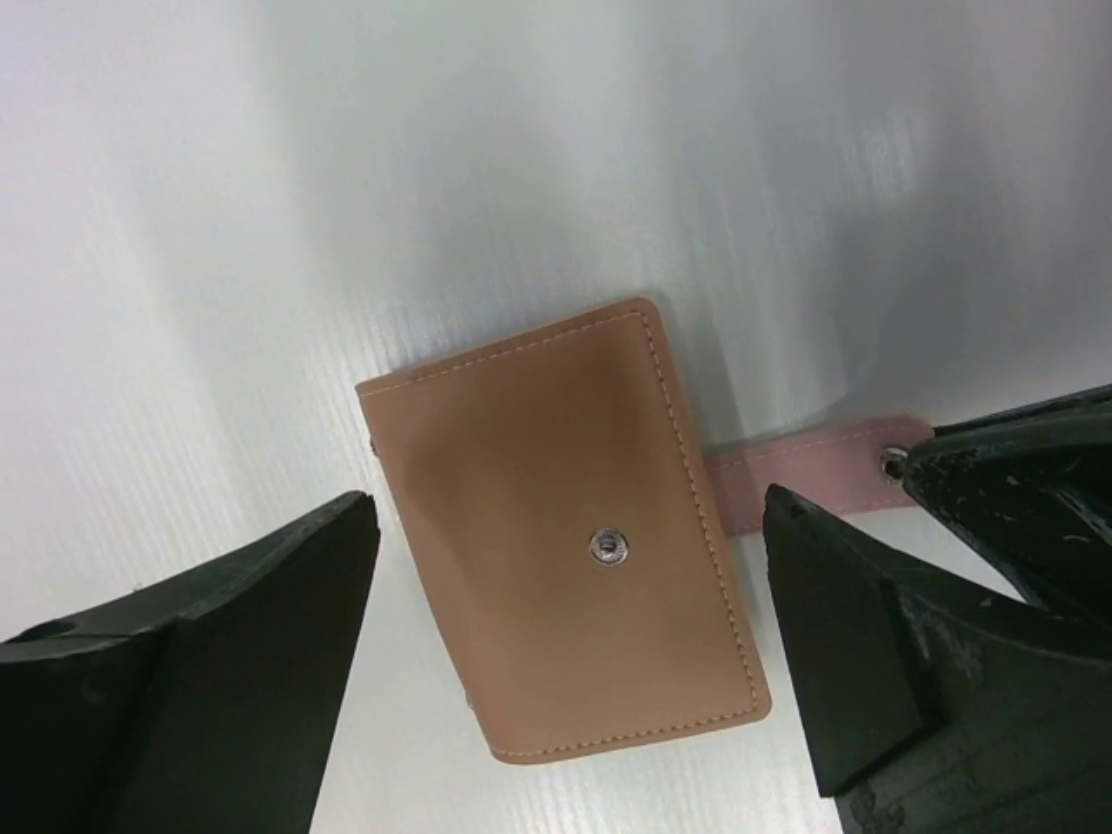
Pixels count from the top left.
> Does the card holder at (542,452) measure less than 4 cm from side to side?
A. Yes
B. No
B
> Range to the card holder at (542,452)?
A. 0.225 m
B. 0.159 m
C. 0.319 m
B
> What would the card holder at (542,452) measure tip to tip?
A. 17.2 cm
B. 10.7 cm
B
